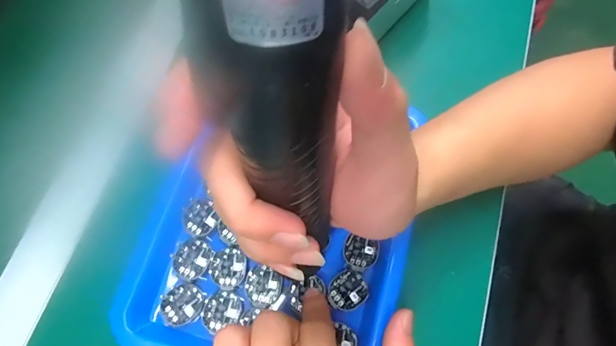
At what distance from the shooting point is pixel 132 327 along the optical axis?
25.1 centimetres

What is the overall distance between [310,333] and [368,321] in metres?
0.063

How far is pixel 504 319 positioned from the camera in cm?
42.0

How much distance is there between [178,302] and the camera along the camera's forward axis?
0.266 m

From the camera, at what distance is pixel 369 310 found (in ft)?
0.871

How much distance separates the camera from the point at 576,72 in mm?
277

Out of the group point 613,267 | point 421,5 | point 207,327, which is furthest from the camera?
point 421,5

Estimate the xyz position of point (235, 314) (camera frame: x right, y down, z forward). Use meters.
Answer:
(-0.049, 0.096, 0.265)

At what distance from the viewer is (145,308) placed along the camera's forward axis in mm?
265

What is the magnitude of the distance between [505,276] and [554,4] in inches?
47.70

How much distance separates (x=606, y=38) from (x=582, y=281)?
1527 millimetres

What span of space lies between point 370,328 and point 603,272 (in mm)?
224

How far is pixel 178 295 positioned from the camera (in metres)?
0.267

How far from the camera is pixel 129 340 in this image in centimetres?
24.6

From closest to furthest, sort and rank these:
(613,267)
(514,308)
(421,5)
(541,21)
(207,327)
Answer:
1. (207,327)
2. (613,267)
3. (421,5)
4. (514,308)
5. (541,21)

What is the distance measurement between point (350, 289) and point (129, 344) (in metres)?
0.147

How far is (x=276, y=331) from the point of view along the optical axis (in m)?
0.201

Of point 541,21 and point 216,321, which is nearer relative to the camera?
point 216,321

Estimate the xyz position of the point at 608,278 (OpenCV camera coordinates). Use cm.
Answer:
(24.6, 8.7, 32.0)

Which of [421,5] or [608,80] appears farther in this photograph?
[421,5]

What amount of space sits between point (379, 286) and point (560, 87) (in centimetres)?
18.7

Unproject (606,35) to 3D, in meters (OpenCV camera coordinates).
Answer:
(1.085, -0.501, 1.419)
